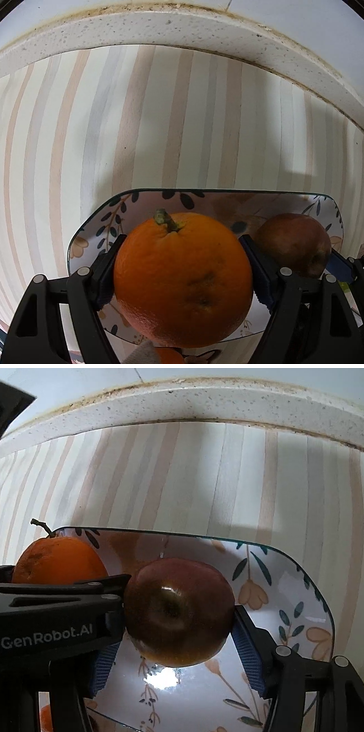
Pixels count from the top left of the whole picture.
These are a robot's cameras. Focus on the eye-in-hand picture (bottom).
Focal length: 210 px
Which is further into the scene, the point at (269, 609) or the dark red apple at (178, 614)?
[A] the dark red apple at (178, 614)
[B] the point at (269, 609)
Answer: [B]
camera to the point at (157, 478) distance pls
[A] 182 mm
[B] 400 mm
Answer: [A]
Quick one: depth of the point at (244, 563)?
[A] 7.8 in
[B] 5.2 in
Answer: [B]
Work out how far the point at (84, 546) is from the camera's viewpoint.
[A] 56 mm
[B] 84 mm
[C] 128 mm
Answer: [C]
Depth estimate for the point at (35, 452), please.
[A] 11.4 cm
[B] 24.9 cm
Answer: [B]
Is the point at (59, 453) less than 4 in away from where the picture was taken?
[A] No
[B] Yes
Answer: [A]
